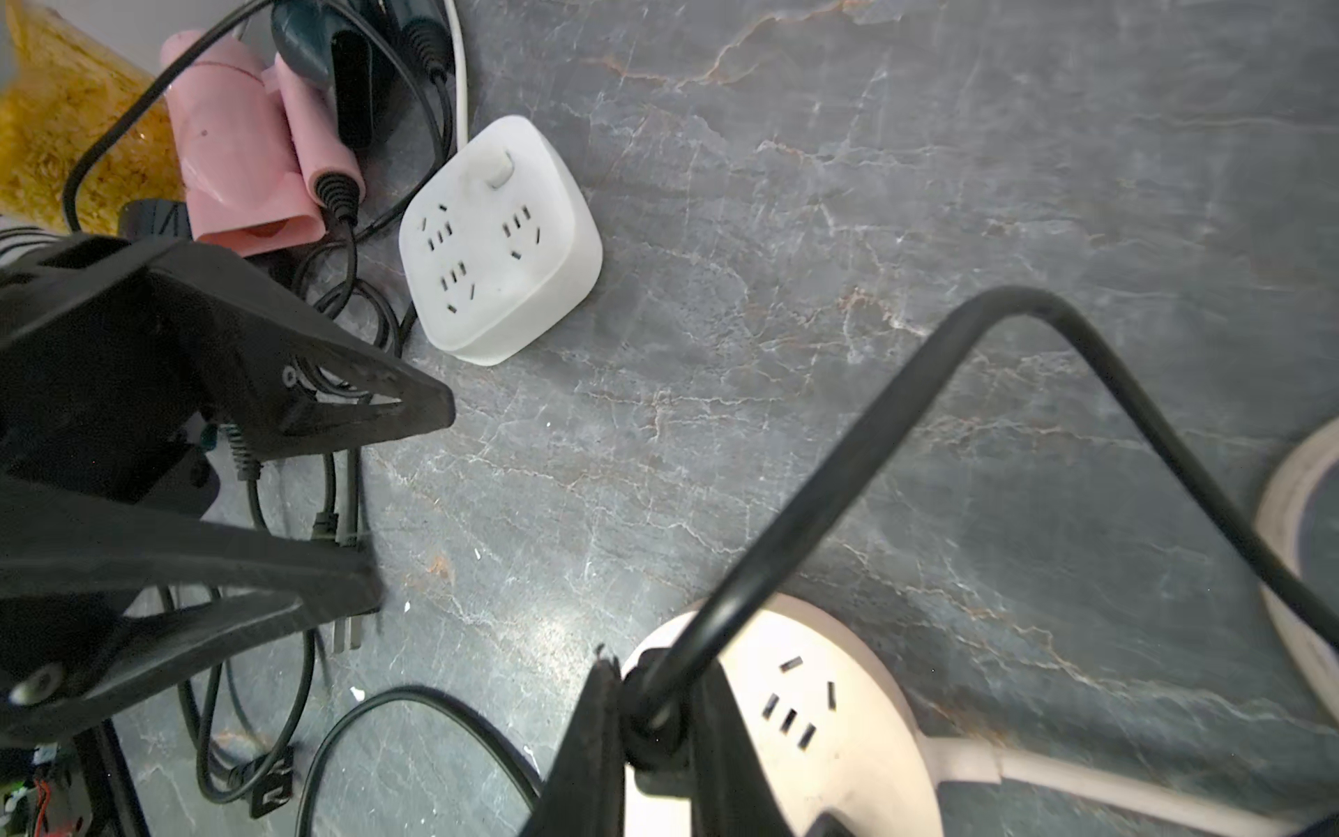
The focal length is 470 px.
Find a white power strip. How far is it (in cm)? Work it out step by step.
Pixel: (499, 236)
Edges: (415, 306), (575, 183)
Apparent size = sqrt((575 - 415)**2 + (306 - 183)**2) = 202 px
Physical size ~ 10.0 cm
Depth = focal length * physical size / apparent size = 470 * 10.0 / 202 = 23.3 cm
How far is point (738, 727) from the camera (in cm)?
7.3
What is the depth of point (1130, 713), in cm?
13.8
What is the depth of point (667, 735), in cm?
8.4
